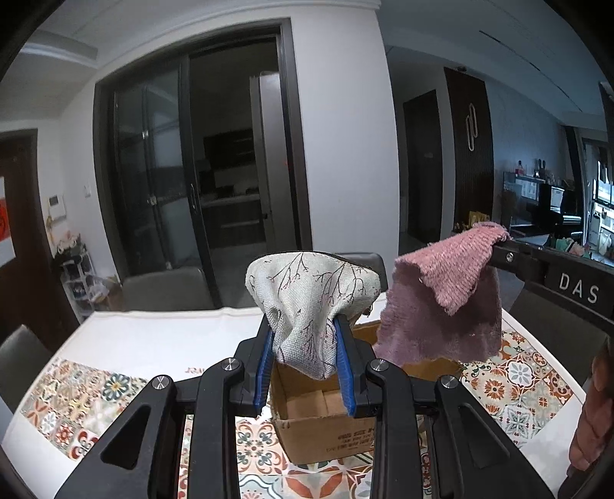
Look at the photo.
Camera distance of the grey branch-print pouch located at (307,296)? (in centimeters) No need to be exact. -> About 11 cm
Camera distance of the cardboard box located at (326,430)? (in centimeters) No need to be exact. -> About 21 cm
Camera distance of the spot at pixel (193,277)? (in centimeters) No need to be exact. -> About 70 cm
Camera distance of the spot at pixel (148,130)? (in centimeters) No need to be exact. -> About 118 cm
